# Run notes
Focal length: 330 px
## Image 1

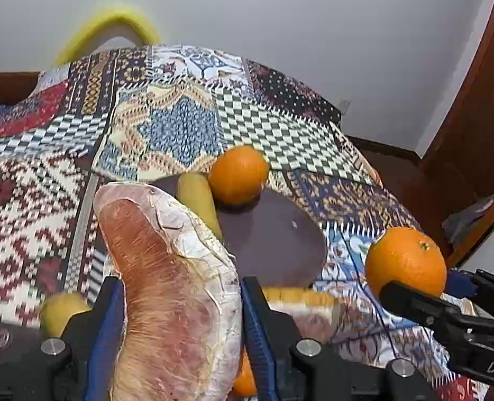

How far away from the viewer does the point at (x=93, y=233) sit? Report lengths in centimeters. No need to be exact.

25

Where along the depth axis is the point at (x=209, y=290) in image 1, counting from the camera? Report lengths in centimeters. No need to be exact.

11

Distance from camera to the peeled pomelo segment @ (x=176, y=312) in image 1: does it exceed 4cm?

Yes.

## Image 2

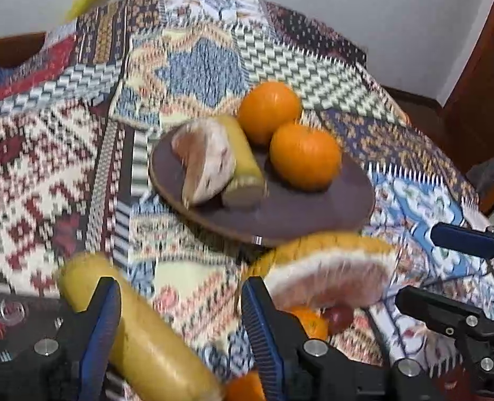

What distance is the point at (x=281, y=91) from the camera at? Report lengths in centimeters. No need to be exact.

29

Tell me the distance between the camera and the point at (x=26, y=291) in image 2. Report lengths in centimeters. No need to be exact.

15

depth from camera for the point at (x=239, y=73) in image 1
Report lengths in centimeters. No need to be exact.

62

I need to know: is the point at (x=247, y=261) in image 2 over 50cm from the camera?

No.

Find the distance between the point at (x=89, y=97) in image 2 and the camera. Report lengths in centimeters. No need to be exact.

29

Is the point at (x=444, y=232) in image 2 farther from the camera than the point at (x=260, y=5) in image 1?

No.

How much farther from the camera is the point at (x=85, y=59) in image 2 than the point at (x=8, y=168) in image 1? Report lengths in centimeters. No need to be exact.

15

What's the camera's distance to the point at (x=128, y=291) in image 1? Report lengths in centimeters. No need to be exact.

11

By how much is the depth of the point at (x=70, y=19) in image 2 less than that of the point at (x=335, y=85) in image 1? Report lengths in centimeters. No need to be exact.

61

